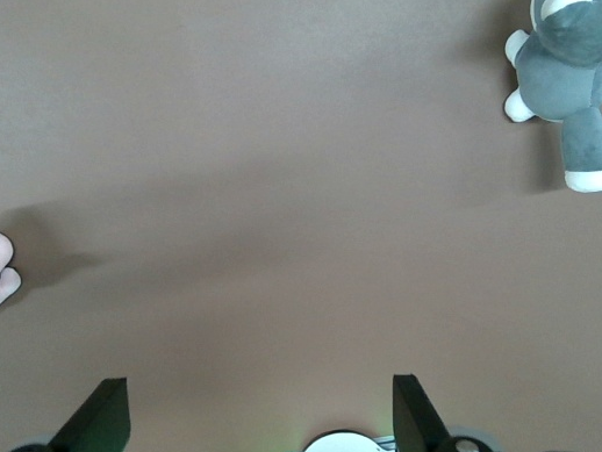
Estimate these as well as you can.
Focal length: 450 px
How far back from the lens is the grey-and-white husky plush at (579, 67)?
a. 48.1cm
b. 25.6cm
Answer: a
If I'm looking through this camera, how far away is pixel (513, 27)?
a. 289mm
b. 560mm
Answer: b
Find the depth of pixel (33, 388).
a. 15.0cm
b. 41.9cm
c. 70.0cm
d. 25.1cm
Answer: c
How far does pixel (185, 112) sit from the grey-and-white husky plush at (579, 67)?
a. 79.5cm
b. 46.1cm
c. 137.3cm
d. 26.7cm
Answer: b
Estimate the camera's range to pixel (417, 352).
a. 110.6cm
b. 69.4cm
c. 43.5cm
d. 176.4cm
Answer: b
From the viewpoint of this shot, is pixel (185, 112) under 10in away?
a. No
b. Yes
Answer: a
